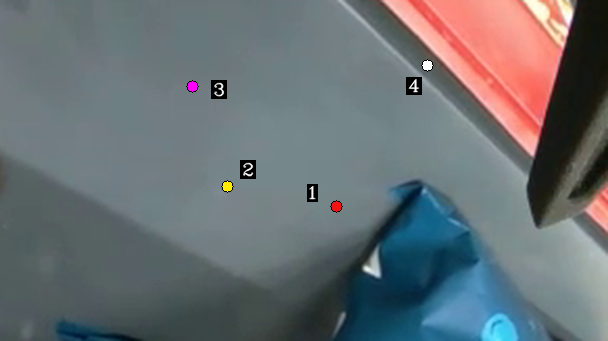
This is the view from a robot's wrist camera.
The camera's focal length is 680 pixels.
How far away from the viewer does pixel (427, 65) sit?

Roughly 21.4 cm.

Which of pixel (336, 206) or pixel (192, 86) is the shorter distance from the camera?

Pixel (192, 86).

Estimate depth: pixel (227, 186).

Roughly 25.9 cm.

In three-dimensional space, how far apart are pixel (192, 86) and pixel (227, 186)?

Roughly 5.3 cm.

